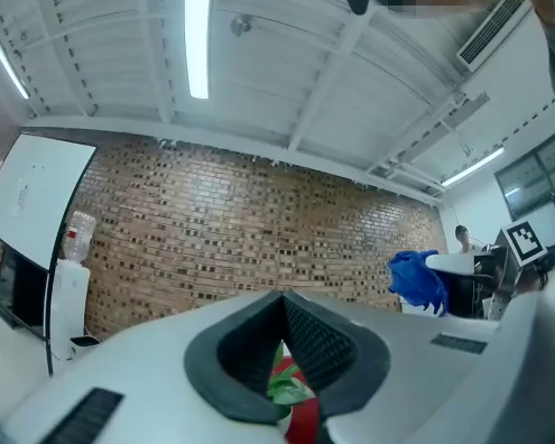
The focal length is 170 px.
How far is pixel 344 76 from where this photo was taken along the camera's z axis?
139.4 cm

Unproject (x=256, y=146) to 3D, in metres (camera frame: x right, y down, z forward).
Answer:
(-0.301, -1.041, 2.186)

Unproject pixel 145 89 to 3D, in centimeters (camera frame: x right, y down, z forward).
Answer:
(-182.6, -173.7, 154.8)

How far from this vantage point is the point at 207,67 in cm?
105.9

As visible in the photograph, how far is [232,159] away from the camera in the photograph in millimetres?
2027

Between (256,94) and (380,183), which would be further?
(380,183)

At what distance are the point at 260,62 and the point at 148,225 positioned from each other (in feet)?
6.866

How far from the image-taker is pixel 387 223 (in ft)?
8.016

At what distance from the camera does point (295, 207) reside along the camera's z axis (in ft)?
6.752

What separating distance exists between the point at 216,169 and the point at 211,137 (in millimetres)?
548

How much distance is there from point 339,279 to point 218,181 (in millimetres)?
1851

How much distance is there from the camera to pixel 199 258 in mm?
1604

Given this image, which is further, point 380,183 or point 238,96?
point 380,183

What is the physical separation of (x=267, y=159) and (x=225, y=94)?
1005 mm

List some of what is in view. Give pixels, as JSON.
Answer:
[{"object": "leaves", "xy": [284, 385]}]

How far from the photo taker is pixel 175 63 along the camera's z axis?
128.8cm

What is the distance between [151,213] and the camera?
1585 millimetres
